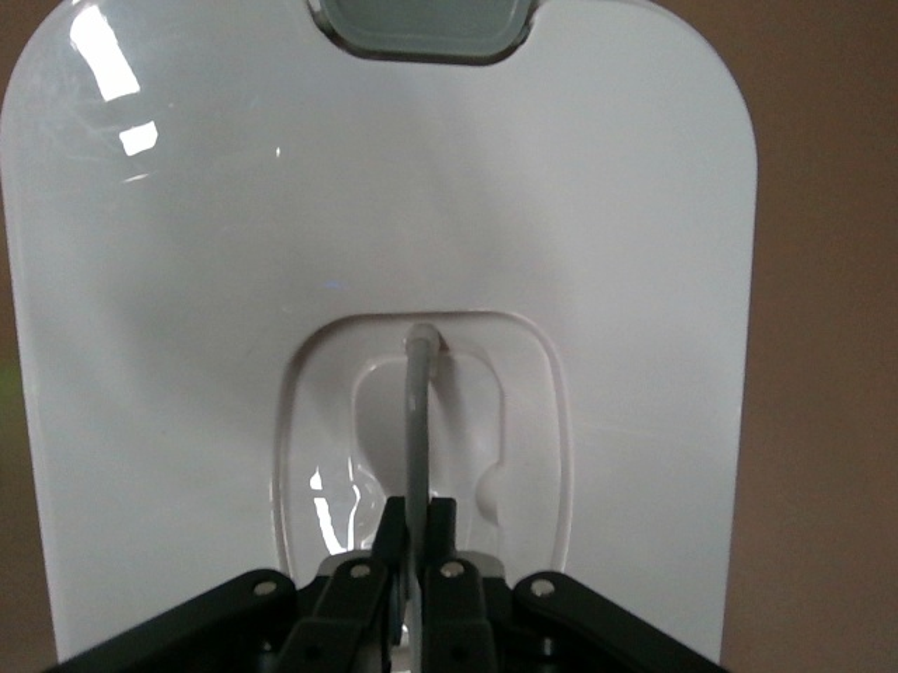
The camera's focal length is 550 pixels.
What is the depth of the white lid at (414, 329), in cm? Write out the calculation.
Actual size ~ 22.6 cm
Edges: (18, 328), (746, 331)
Apparent size = sqrt((746 - 18)**2 + (331 - 328)**2) = 728 px
Distance = focal length * actual size / apparent size = 550 * 22.6 / 728 = 17.1 cm
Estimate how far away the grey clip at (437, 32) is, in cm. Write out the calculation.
Actual size ~ 5.9 cm
Edges: (323, 32), (528, 32)
Apparent size = 528 - 323 = 205 px
Distance = focal length * actual size / apparent size = 550 * 5.9 / 205 = 15.8 cm
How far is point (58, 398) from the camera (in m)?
0.156
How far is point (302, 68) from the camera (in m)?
0.152
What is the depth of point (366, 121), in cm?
15.7
